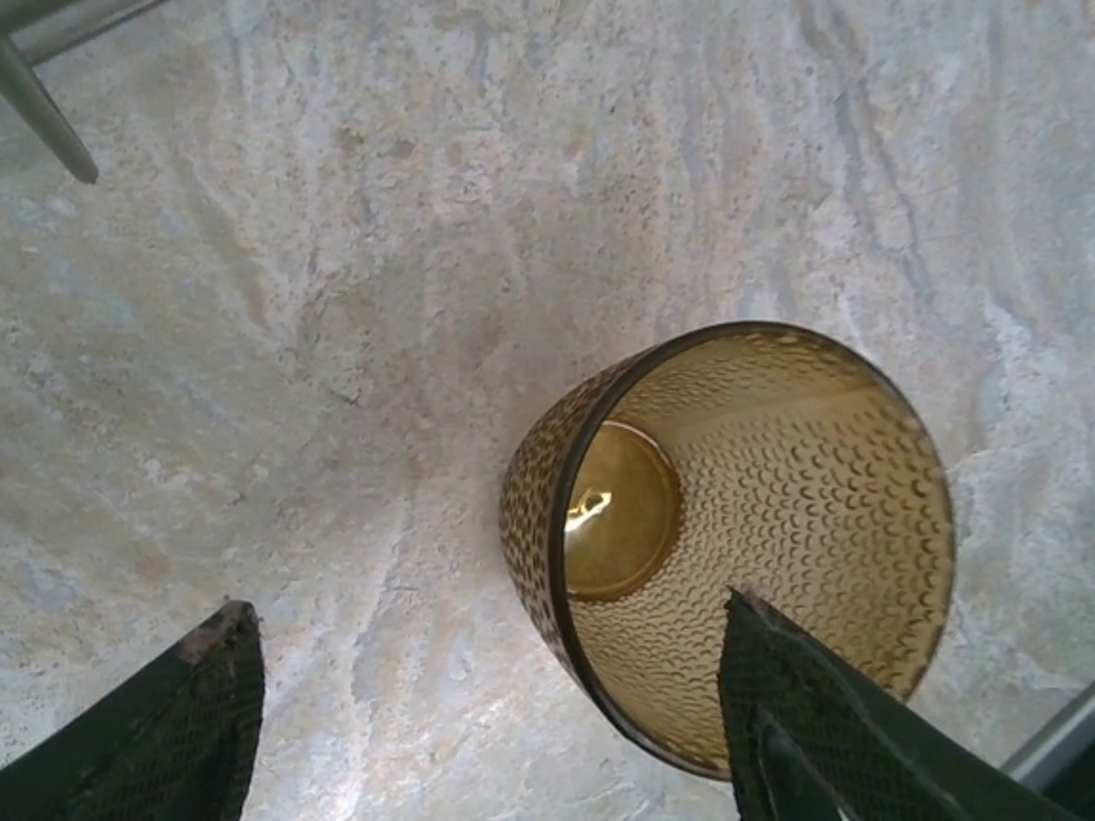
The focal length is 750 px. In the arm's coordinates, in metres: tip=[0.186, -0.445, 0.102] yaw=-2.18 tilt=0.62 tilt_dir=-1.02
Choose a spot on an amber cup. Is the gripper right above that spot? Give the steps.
Amber cup: pixel (745, 456)
Spot straight below the gripper: (390, 547)
Offset right in the image ≈ 0.078 m
Offset up in the image ≈ 0.021 m
Image right, in the arm's axes = (cos(yaw), sin(yaw)) = (cos(-2.18), sin(-2.18)) = (-0.572, -0.820)
Image up, in the arm's axes = (-sin(yaw), cos(yaw)) = (0.820, -0.572)
Move = offset right * image right + offset up * image up = 0.078 * (-0.572, -0.820) + 0.021 * (0.820, -0.572) = (-0.027, -0.076) m
Goal = tip + move = (0.186, -0.445) + (-0.027, -0.076) = (0.159, -0.521) m
Distance to move = sqrt((-0.027)^2 + (-0.076)^2) = 0.081 m
Lined up (within 0.02 m)? 0.081 >= 0.02, so no
